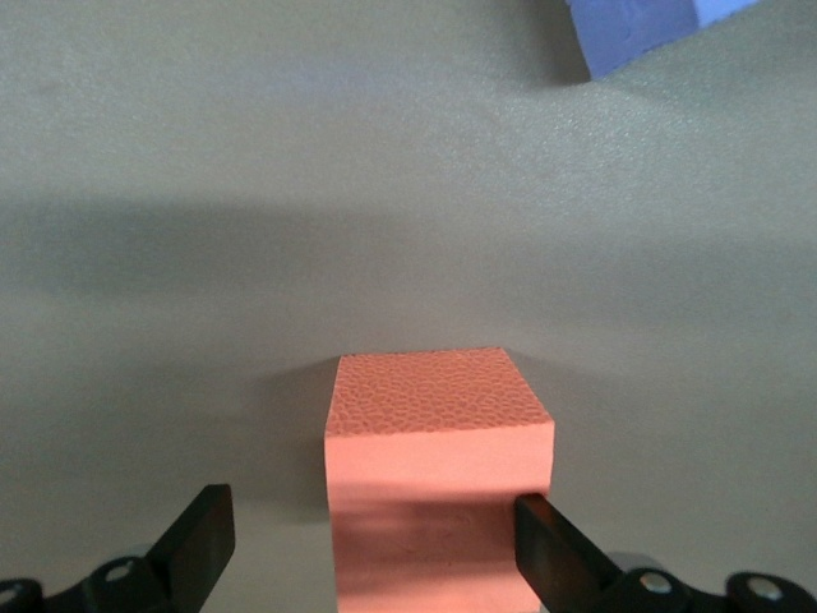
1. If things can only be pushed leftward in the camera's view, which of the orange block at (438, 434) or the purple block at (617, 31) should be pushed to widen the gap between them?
The orange block.
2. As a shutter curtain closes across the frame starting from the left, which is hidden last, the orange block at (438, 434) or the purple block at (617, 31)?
The purple block.
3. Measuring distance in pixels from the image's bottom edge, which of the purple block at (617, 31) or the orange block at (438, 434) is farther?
The purple block.
